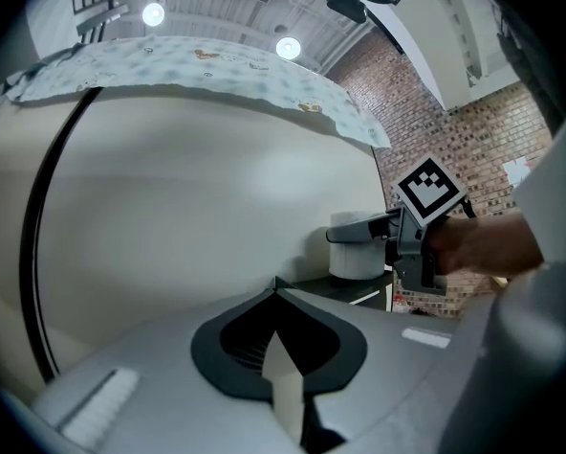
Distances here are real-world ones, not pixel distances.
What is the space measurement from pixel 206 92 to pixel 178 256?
1.129ft

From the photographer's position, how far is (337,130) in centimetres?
37.3

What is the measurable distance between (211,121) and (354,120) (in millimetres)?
482

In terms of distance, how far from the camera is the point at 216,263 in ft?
0.64

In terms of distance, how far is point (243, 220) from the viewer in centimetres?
22.3

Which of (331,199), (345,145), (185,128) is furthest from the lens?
(345,145)

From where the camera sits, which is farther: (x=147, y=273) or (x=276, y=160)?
(x=276, y=160)

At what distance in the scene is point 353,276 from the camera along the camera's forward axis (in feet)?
0.66

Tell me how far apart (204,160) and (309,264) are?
0.26 m

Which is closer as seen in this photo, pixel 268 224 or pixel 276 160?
pixel 268 224

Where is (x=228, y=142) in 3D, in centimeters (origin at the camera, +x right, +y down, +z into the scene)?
(-9.8, -15.6, 23.0)

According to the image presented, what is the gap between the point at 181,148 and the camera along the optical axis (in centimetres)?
19.1

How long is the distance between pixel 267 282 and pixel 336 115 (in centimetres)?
53.7

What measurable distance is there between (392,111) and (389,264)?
300.7cm

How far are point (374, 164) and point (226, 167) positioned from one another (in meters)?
0.50

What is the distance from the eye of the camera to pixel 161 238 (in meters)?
0.17

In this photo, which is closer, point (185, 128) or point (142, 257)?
point (142, 257)

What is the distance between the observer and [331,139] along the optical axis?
363mm

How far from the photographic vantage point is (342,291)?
16.0 centimetres

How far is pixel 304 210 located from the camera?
0.28 metres

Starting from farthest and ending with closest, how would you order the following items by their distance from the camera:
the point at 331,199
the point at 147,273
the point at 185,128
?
the point at 331,199 → the point at 185,128 → the point at 147,273

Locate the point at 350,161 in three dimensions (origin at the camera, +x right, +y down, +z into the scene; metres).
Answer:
(0.201, -0.191, 0.382)

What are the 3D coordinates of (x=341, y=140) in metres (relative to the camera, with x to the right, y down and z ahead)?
(0.184, -0.264, 0.386)
